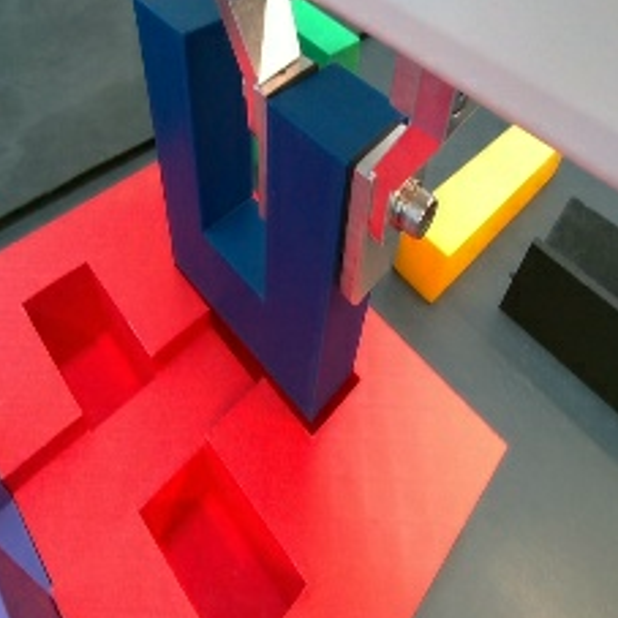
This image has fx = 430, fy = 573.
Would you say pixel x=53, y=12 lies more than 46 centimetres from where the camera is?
no
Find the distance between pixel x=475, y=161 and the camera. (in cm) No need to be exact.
34 centimetres
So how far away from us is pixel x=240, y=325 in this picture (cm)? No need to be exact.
19 centimetres
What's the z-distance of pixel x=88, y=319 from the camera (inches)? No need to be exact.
9 inches
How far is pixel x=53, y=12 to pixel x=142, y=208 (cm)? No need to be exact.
17 centimetres
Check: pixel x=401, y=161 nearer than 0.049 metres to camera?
no
